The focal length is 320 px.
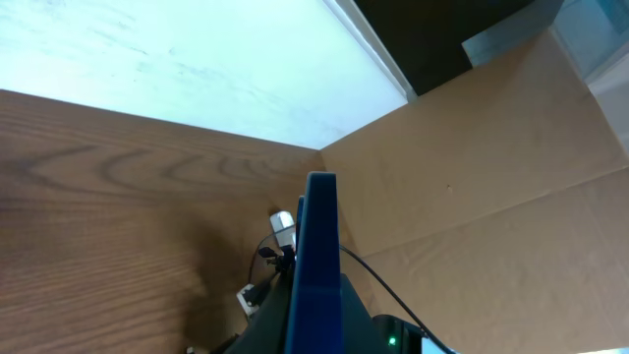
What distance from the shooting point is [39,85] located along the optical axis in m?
0.399

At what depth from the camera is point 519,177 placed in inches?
34.23

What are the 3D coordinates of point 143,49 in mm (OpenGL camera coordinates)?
(-222, 164, -405)

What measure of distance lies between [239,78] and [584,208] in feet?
2.906

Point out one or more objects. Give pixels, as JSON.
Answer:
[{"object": "phone", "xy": [316, 265]}]

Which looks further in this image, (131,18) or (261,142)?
(261,142)

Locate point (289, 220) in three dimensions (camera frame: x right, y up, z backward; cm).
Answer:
(-6.5, -10.3, -75.7)

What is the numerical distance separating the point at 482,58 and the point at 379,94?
33.6cm

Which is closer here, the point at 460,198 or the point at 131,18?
the point at 131,18

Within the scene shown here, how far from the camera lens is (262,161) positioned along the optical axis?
2.707ft

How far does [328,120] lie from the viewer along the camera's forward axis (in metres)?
0.918

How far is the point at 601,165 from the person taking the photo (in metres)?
0.784

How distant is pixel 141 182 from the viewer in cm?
49.4

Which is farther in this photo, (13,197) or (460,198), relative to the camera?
(460,198)

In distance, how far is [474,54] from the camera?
3.052 feet

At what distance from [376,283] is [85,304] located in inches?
33.77

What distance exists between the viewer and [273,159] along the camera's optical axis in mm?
880

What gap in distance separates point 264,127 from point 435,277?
2.224 feet
